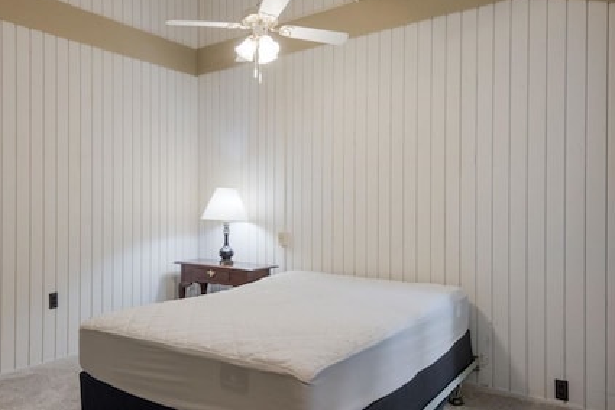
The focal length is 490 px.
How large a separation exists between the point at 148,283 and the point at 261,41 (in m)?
2.47

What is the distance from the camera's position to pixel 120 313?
230 centimetres

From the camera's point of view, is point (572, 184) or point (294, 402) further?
point (572, 184)

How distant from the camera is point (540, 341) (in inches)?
116

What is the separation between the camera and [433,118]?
3308 millimetres

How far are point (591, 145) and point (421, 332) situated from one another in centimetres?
144

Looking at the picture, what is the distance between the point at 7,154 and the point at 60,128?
17.2 inches

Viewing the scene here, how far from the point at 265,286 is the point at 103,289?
1514mm

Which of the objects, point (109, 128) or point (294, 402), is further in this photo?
point (109, 128)

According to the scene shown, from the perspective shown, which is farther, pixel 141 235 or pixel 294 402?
pixel 141 235

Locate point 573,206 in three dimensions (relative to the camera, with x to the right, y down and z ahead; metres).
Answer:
(1.48, 0.01, 2.86)

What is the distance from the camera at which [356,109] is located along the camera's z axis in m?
3.64

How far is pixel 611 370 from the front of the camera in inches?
109

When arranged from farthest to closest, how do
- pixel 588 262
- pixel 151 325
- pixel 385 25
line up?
pixel 385 25, pixel 588 262, pixel 151 325

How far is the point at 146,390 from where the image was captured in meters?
2.01

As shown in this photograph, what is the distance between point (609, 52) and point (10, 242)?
3784 millimetres

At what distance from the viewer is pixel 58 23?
3406 mm

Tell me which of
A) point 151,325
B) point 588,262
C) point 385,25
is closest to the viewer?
point 151,325

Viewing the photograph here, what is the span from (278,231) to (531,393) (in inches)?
82.6

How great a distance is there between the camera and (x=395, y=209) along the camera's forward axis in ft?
11.4

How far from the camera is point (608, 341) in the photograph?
109 inches

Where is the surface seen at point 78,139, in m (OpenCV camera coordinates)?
(-1.74, -0.49, 3.57)

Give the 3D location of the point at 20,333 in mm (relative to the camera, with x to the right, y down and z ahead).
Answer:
(-1966, 883, 3182)
